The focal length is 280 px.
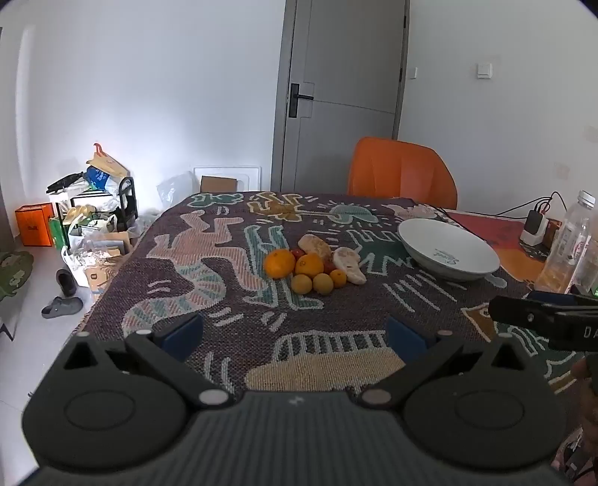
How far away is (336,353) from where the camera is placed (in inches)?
10.54

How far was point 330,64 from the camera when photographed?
1532 millimetres

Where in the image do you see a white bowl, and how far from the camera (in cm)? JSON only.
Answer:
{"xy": [449, 251], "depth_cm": 48.3}

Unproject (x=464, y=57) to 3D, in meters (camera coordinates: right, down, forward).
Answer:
(0.885, -1.010, 0.990)

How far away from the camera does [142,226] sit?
1.597m

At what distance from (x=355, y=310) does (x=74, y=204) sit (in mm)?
2168

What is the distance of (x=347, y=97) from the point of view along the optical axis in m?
1.656

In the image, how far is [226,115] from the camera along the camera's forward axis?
5.324ft

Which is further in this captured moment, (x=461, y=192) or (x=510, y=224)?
(x=461, y=192)

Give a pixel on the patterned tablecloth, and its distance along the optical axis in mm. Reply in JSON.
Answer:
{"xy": [209, 261], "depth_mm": 390}

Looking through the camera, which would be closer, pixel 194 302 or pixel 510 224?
pixel 194 302

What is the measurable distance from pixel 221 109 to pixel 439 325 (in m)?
1.764

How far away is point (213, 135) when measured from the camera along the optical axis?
1673mm

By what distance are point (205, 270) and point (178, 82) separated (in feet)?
5.524

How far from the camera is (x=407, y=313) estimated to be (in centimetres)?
32.8

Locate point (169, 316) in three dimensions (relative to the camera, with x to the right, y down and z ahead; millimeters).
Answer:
(-143, 76, 288)

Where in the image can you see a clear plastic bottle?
(568,243)

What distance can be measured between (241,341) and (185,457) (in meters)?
0.241

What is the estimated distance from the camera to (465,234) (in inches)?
19.54

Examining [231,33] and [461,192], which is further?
[231,33]
